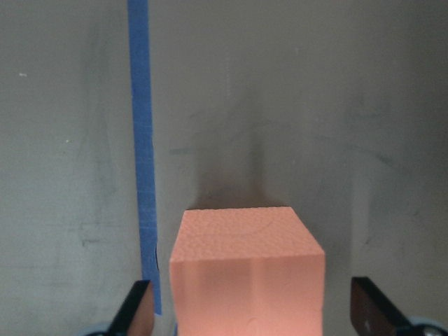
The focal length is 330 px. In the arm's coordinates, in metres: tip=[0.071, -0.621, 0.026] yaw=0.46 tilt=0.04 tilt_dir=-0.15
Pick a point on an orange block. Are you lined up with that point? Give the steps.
Orange block: at (248, 266)
Going straight down, the gripper lands at: (249, 286)
Gap right in the picture ≈ -0.004 m
Gap up in the picture ≈ 0.025 m
Picture right, in the arm's axes = (cos(yaw), sin(yaw)) = (cos(0.46), sin(0.46)) = (0.896, 0.444)
Picture up, in the arm's axes = (-sin(yaw), cos(yaw)) = (-0.444, 0.896)
Move = gap right × picture right + gap up × picture up = -0.004 × (0.896, 0.444) + 0.025 × (-0.444, 0.896) = (-0.015, 0.021) m
Goal = tip + move = (0.071, -0.621) + (-0.015, 0.021) = (0.056, -0.600) m
Distance to move = √((-0.015)² + 0.021²) = 0.026 m
Lined up (within 0.02 m)? 0.026 ≥ 0.02, so no
